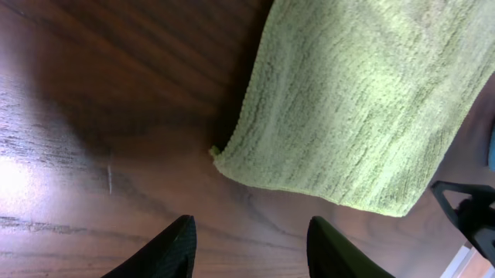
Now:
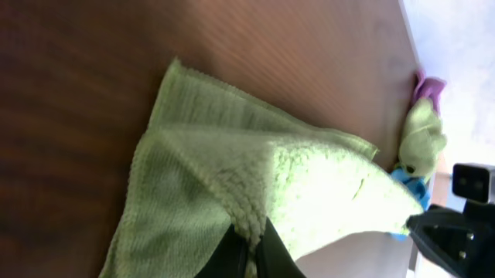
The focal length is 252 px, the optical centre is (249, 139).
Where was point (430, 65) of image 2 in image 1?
out of view
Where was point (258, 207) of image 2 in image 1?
moved
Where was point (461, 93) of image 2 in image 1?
out of view
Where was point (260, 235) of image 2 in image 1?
on the gripper
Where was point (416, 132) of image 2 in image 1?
out of view
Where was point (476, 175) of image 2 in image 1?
out of view
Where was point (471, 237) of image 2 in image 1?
out of view
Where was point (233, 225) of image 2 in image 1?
on the gripper
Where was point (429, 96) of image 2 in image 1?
out of view
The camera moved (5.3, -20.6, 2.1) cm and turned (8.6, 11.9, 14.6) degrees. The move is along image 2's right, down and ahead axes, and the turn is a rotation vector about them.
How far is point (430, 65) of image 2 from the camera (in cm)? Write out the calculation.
Same point in image 1: out of view, so can't triangulate
Estimated depth ≈ 58.0 cm
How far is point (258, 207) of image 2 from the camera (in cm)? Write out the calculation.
Same point in image 1: it moved, so can't triangulate
Estimated depth ≈ 8.5 cm
